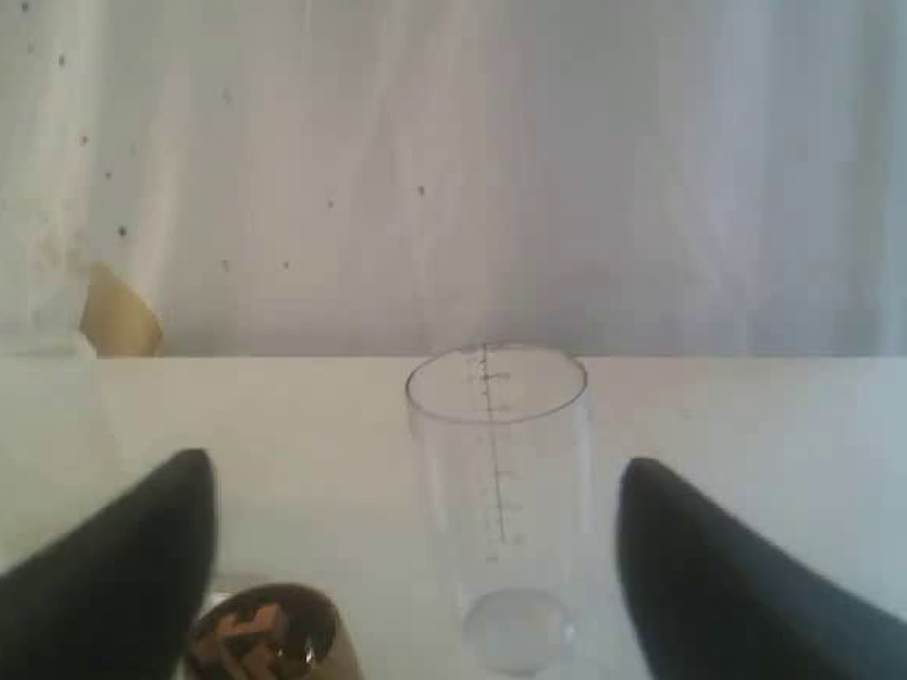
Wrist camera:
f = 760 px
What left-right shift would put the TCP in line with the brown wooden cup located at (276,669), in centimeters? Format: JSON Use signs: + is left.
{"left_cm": 5.1}
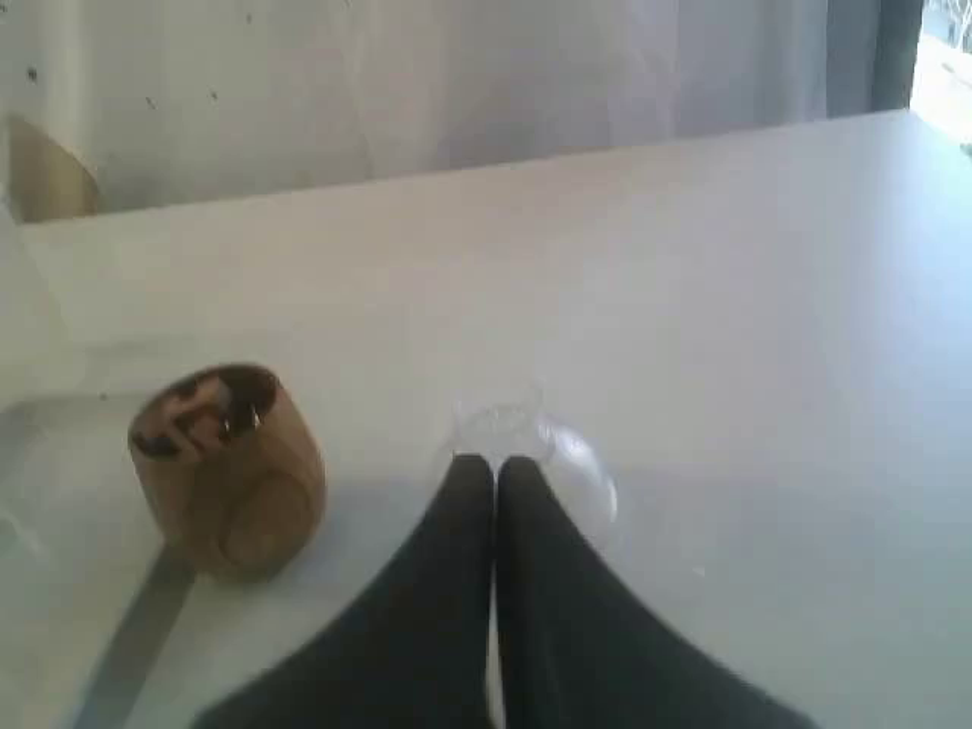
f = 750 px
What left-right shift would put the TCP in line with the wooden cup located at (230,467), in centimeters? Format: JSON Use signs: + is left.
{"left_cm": 10.0}
